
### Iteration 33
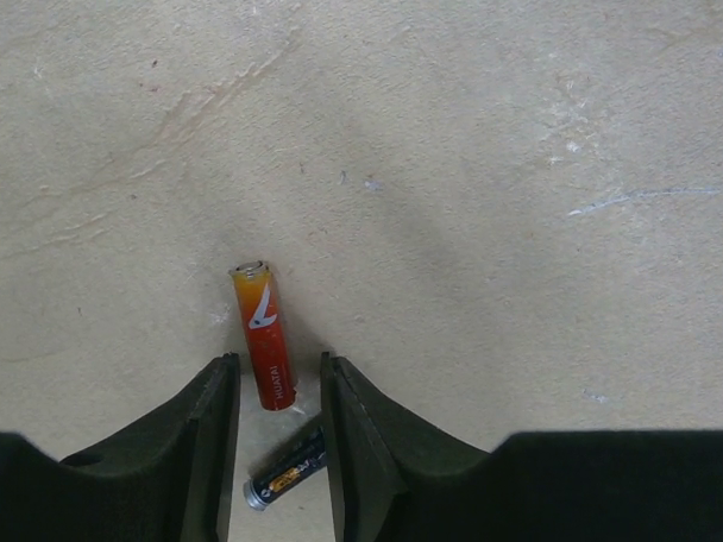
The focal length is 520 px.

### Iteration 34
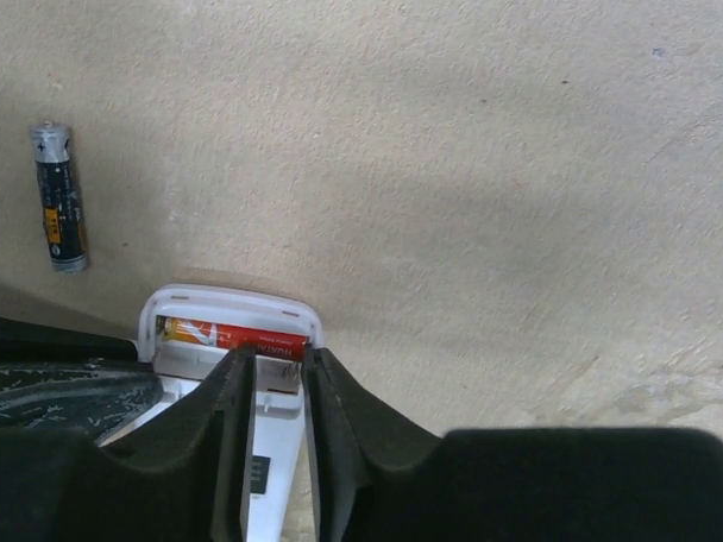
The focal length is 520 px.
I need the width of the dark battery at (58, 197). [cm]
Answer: 1.0 cm
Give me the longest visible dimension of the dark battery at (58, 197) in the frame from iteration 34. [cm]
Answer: 4.2 cm
